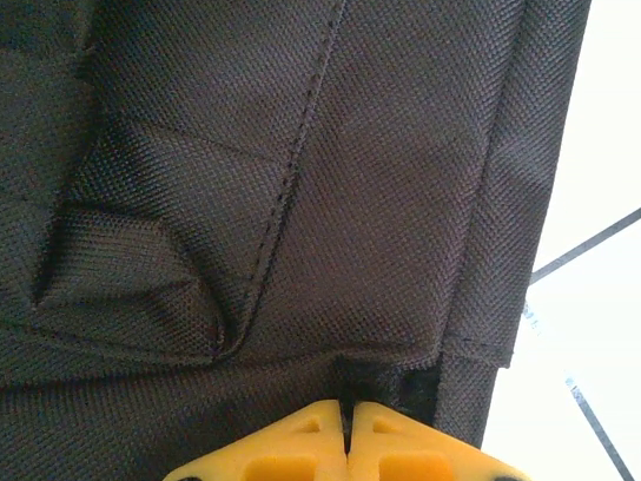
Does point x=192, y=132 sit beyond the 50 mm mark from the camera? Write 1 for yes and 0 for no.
1
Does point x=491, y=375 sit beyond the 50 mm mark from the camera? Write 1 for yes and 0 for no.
1
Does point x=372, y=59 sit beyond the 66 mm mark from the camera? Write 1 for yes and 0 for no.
1
